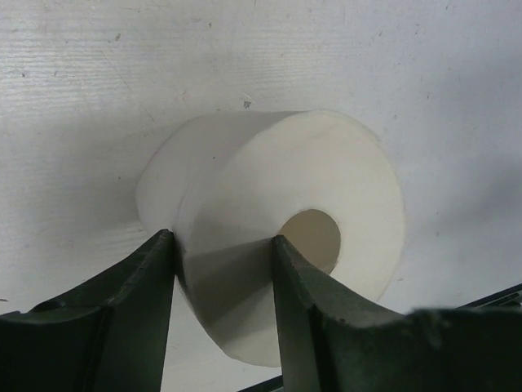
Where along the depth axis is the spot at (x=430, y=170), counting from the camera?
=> 324 millimeters
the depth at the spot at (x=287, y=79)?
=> 240 millimeters
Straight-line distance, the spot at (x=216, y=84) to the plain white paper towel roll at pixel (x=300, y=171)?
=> 107 millimeters
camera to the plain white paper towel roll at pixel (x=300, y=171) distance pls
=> 140 millimeters
